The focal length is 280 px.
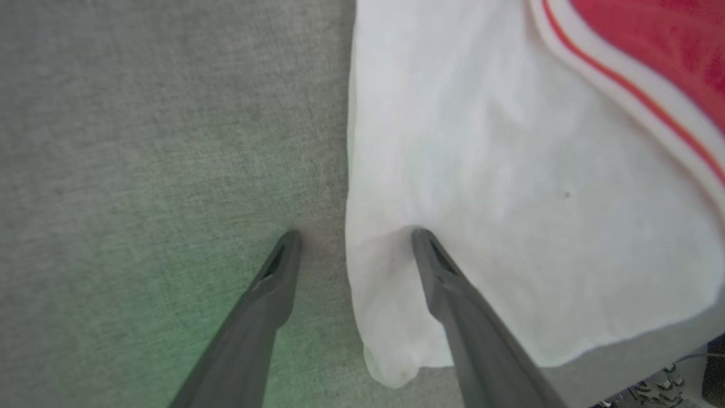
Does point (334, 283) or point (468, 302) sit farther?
point (334, 283)

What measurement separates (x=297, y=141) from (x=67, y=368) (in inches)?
3.91

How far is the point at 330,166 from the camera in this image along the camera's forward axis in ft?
0.292

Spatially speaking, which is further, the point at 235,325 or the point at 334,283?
the point at 334,283

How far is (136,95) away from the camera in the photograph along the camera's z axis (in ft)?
0.243

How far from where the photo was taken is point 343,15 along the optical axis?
0.083m

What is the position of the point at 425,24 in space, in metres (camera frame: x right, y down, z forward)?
(0.019, -0.055, 0.083)

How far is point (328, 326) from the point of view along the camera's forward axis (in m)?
0.099

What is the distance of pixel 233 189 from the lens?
84 mm

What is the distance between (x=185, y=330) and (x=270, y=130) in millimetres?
68

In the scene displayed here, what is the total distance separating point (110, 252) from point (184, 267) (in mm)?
20

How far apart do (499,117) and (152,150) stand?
0.109 metres

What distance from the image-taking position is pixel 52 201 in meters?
0.073

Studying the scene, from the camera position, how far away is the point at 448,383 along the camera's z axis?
0.117 metres

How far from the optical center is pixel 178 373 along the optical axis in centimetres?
9.0

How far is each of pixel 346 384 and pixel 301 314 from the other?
0.111 feet

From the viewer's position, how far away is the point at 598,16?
97mm

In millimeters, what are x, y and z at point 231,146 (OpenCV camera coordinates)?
(-38, -17, 82)

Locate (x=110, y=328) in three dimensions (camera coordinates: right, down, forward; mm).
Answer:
(-76, 38, 82)
